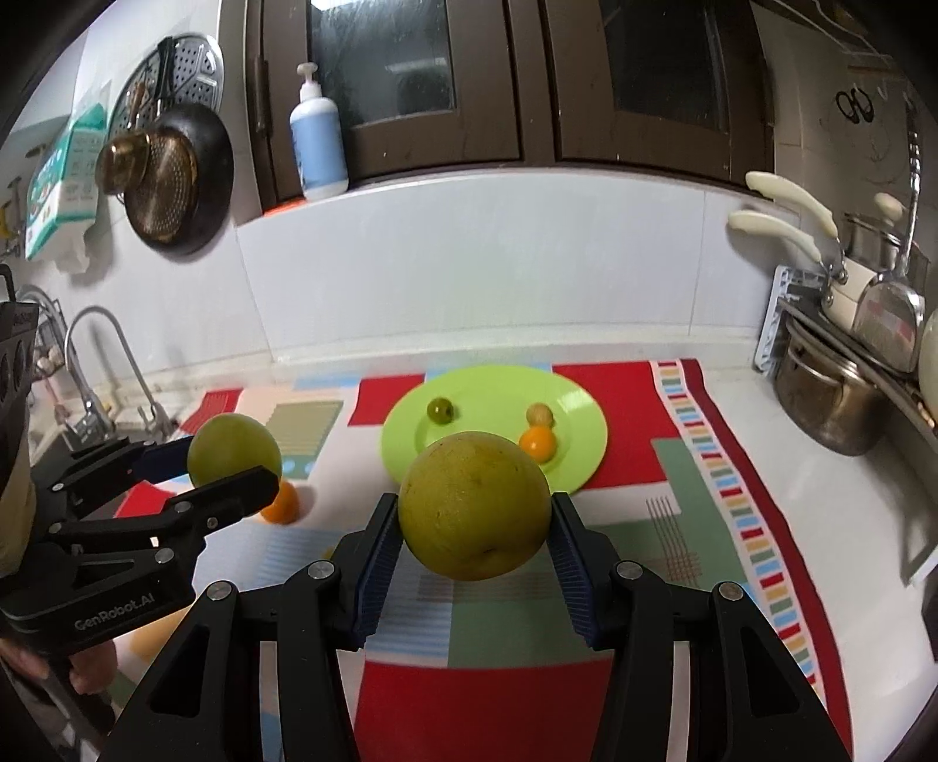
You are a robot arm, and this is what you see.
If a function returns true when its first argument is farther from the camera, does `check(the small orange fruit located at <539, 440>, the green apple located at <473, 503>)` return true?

yes

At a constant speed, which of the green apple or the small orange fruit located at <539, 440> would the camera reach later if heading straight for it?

the small orange fruit

